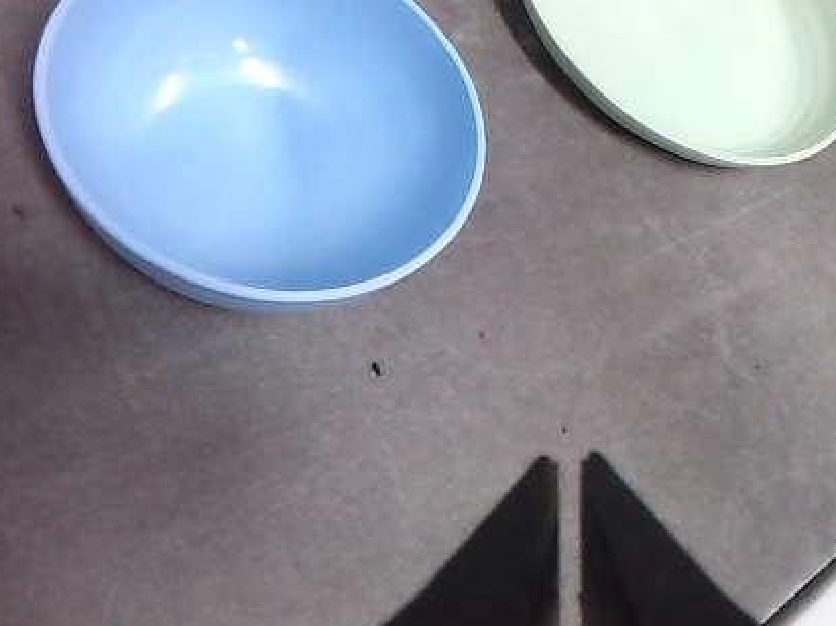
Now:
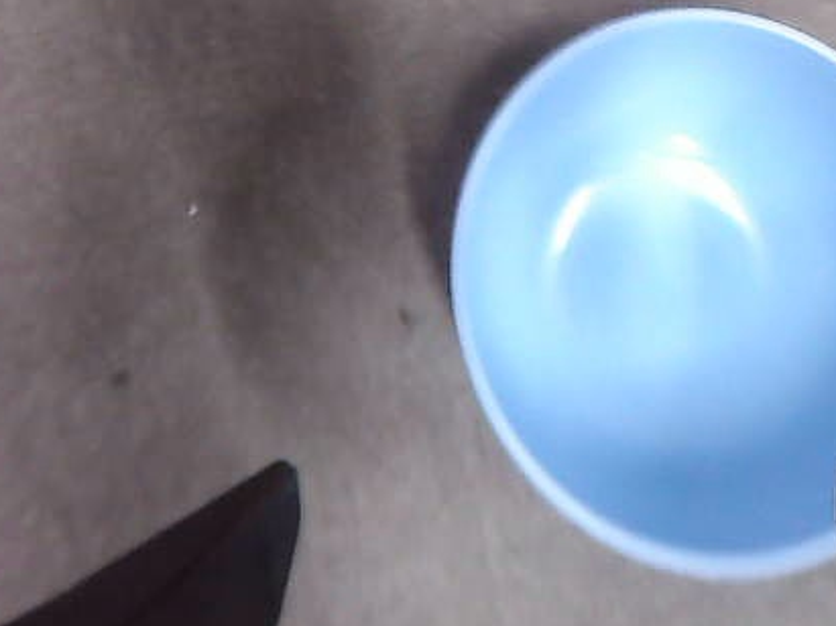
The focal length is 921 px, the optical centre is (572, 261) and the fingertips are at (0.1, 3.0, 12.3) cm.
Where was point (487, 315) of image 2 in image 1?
[82, 152]
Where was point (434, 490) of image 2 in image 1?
[64, 347]
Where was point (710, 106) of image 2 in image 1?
[264, 15]
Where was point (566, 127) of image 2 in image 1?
[137, 20]
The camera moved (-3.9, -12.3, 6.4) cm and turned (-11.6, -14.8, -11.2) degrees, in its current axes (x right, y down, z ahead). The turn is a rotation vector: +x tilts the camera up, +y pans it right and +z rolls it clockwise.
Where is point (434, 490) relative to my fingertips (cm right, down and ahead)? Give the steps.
In image 1: (64, 347)
Lens distortion: small
Corrected for the turn = (64, 347) rotated by (11.6, 14.8, 11.2) degrees = (348, 91)
Disparity in y = 91 − 490 = -399 px
Pixels from centre = 91 − 261 = -170 px
Depth = (focal length × move down − pixels from centre × move ahead) / disparity = (921 × (-12.3) − (-170) × 6.4) / (-399) = (-11328.3 − (-1088)) / (-399) = -10240.3 / (-399) = 25.7 cm
Right of the camera = (x − centre x) × depth / focal length = (434 − 572) × 25.7 / 921 = -3.9 cm
Down from the camera = (y − centre y) × depth / focal length = (490 − 261) × 25.7 / 921 = 6.4 cm
Offset = (right, down, depth) − fingertips = (-3.9, 6.4, 25.7) − (0.1, 3.0, 12.3) = (-4.0, 3.4, 13.4) cm
Between the fingers? no
